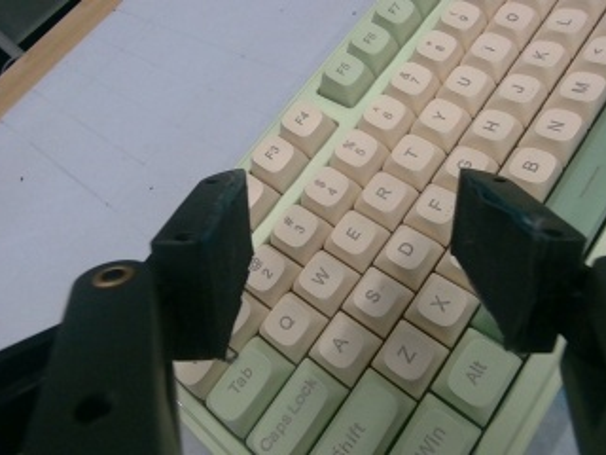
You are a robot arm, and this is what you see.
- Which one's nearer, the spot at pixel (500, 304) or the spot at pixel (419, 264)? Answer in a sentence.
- I'd say the spot at pixel (500, 304).
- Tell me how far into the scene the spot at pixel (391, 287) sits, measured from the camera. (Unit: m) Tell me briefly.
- 0.131 m or so.
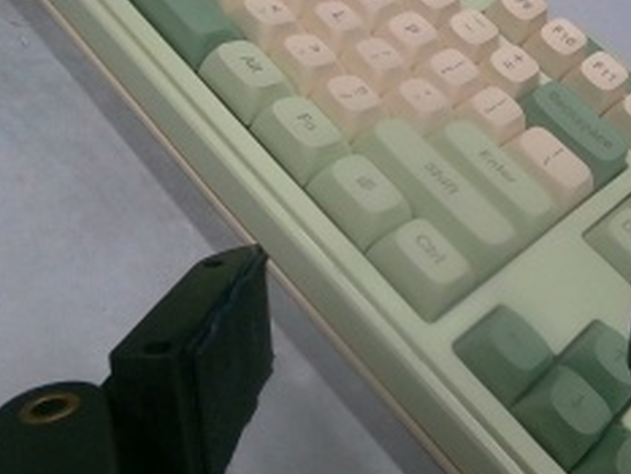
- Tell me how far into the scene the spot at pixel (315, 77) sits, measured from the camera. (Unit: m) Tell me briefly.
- 0.167 m or so.
